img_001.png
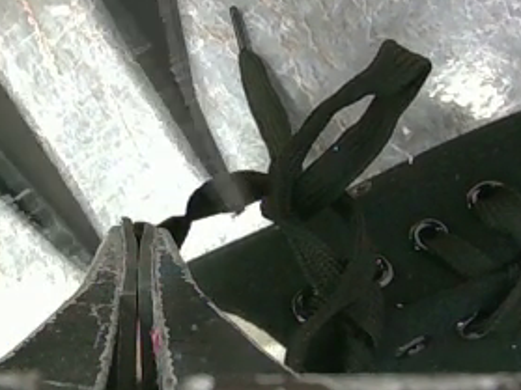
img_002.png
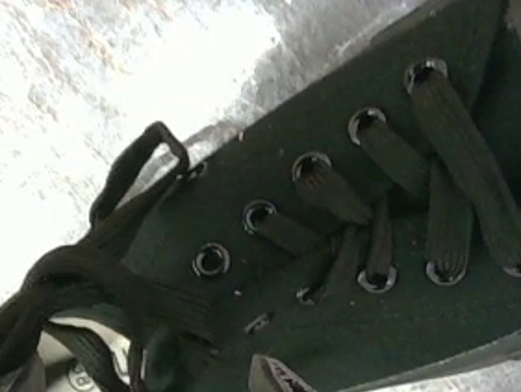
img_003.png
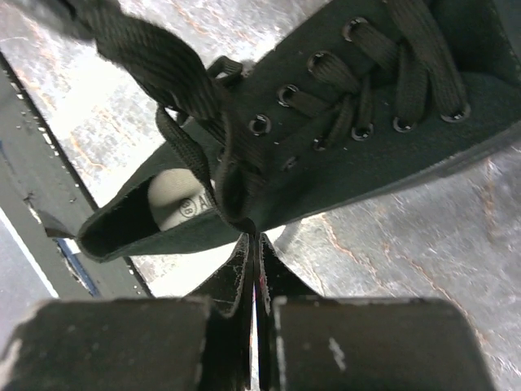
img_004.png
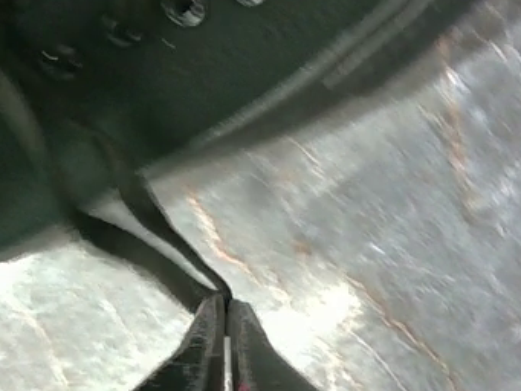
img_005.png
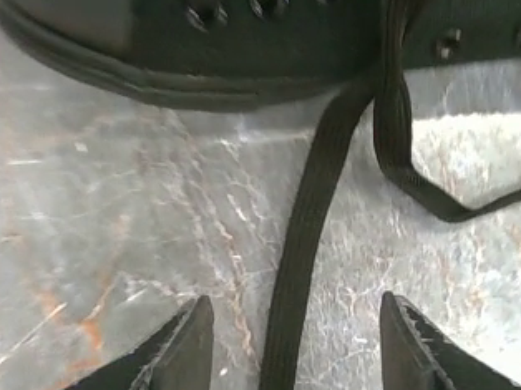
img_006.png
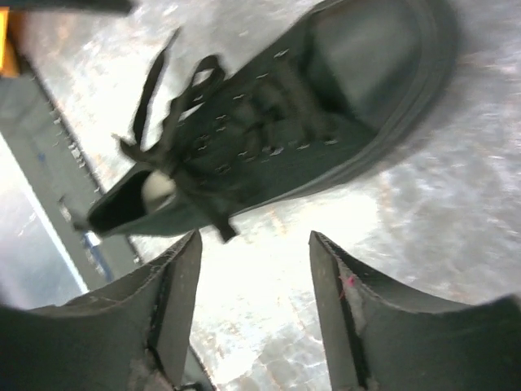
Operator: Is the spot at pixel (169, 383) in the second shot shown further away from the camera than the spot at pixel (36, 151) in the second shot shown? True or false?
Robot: false
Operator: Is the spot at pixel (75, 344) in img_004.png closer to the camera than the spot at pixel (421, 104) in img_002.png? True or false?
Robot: false
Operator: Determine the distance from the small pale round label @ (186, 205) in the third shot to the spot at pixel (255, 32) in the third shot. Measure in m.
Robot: 0.108
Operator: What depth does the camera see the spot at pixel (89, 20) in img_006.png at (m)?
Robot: 0.281
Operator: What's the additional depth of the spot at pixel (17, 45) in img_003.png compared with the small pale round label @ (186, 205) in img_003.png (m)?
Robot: 0.047
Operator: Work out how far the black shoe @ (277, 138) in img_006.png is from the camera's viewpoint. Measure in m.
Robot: 0.177
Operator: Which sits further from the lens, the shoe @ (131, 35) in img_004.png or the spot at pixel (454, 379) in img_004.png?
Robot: spot at pixel (454, 379) in img_004.png
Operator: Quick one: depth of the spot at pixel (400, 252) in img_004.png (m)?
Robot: 0.170
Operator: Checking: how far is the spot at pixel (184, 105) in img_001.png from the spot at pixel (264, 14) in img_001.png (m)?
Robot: 0.138
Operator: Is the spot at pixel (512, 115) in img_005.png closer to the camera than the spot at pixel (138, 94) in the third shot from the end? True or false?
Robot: false
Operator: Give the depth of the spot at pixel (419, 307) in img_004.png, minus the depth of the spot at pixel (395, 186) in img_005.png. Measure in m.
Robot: -0.033
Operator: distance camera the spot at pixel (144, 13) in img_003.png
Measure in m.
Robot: 0.195
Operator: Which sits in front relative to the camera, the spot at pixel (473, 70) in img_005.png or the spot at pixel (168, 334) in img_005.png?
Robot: spot at pixel (168, 334) in img_005.png
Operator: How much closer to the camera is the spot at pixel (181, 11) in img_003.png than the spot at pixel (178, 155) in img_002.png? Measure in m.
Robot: 0.050
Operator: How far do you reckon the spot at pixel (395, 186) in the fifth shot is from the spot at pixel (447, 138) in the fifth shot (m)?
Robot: 0.022
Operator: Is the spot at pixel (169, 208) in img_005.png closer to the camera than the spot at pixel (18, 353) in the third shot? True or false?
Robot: false
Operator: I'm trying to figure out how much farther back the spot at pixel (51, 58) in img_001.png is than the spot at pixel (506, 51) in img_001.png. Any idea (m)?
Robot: 0.074
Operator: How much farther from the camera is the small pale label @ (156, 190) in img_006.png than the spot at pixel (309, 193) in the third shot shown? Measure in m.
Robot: 0.117
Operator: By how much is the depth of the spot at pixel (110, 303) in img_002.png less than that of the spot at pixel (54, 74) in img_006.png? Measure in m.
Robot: 0.156
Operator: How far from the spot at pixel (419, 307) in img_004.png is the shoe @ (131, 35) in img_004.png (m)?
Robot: 0.106
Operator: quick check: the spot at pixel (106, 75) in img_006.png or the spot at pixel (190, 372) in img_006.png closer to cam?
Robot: spot at pixel (106, 75) in img_006.png
